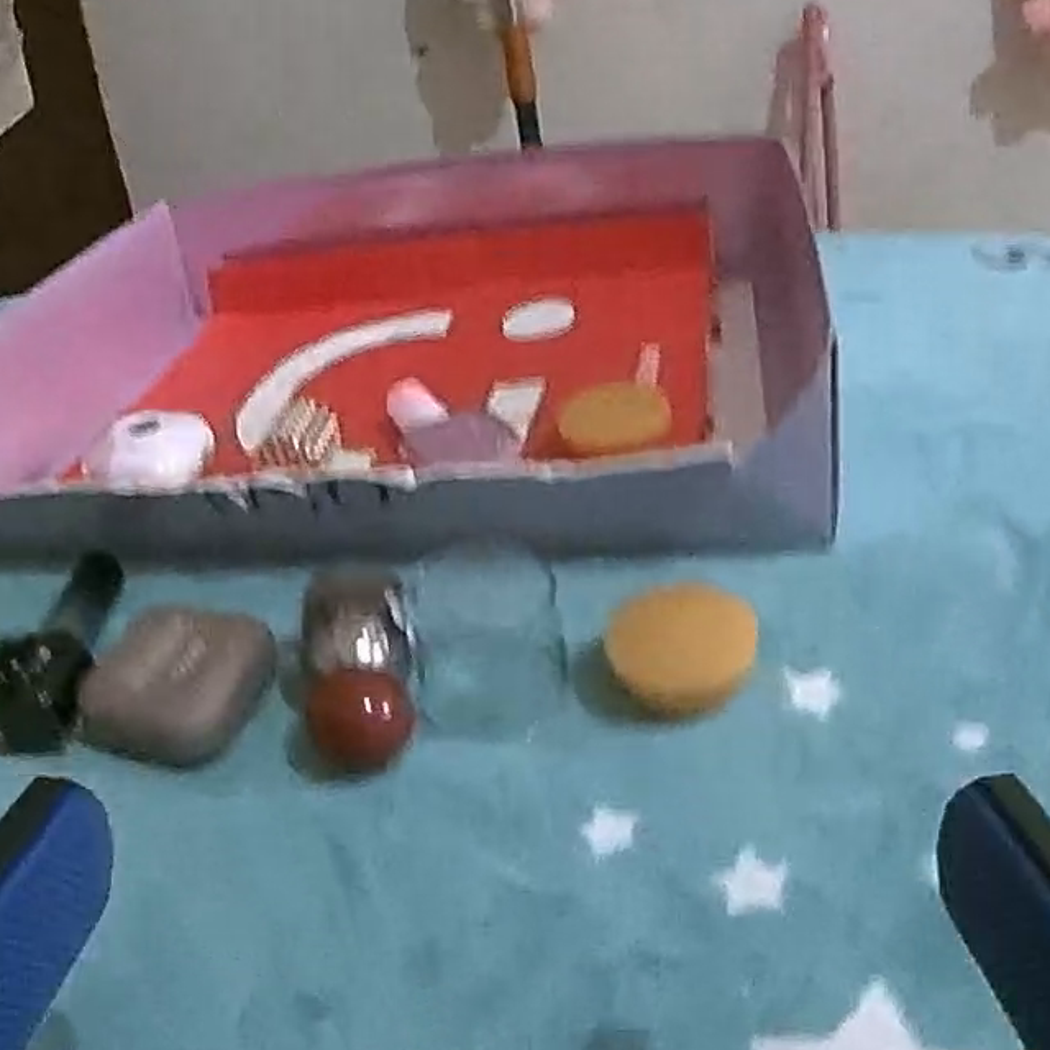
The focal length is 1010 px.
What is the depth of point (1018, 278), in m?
0.426
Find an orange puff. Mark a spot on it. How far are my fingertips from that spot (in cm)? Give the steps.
Where the fingertips would meet: at (528, 774), depth ≈ 12.9 cm
Orange puff: at (680, 648), depth ≈ 23.8 cm
Ahead = object depth - fingertip depth = 23.8 - 12.9 = 10.9 cm
Right of the fingertips ≈ 3.7 cm
Down from the fingertips ≈ 0.0 cm
Straight-line distance = √(ahead² + right² + down²) = √(10.9² + 3.7² + 0.0²) = 11.5 cm
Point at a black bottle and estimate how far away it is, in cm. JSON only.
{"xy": [45, 665], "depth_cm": 26.1}
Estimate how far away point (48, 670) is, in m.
0.258
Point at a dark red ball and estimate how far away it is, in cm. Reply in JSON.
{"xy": [360, 722], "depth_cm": 22.9}
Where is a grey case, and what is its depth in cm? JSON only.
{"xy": [179, 681], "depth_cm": 25.0}
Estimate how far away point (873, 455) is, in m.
0.321
